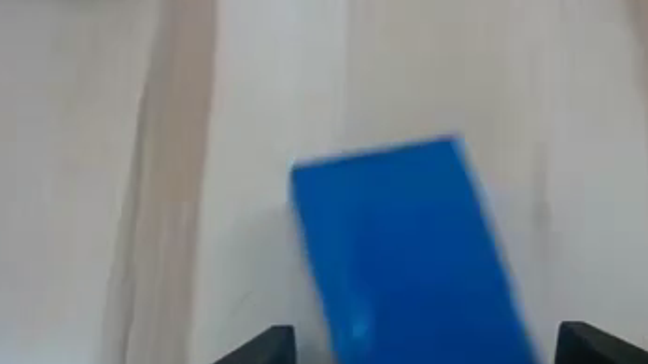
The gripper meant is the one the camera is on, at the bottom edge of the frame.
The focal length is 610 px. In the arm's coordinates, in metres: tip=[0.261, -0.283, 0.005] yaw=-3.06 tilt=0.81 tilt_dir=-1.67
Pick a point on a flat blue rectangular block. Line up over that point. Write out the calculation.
Flat blue rectangular block: at (422, 314)
Where the gripper would land: (435, 350)
Offset right in the picture ≈ -0.003 m
Offset up in the picture ≈ 0.006 m
Picture right, in the arm's axes = (cos(yaw), sin(yaw)) = (cos(-3.06), sin(-3.06)) = (-0.997, -0.082)
Picture up, in the arm's axes = (-sin(yaw), cos(yaw)) = (0.082, -0.997)
Move = offset right · picture right + offset up · picture up = -0.003 · (-0.997, -0.082) + 0.006 · (0.082, -0.997) = (0.003, -0.006) m
New position = tip + move = (0.261, -0.283) + (0.003, -0.006) = (0.264, -0.289) m
Distance to move = √(0.003² + (-0.006)²) = 0.007 m
Lined up to begin with (within 0.02 m)? 0.007 < 0.02, so yes
